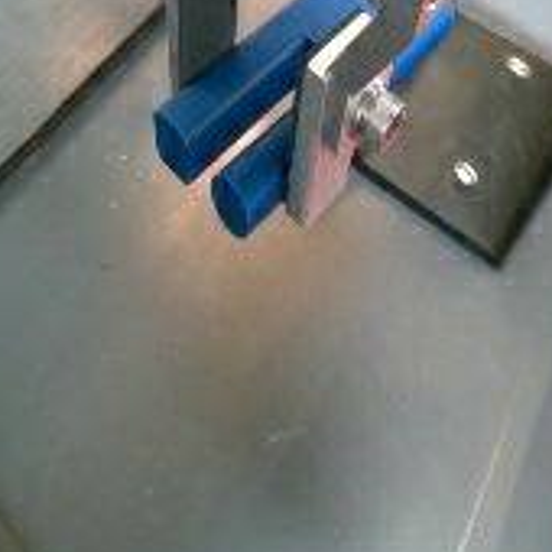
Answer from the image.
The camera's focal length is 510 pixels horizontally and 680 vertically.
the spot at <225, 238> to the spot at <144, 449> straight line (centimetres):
8.6
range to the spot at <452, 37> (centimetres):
31.5
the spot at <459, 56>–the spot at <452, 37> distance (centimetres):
1.3
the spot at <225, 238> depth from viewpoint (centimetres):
25.4
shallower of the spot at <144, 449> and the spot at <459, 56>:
spot at <144, 449>
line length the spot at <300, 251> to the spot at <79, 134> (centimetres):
13.3
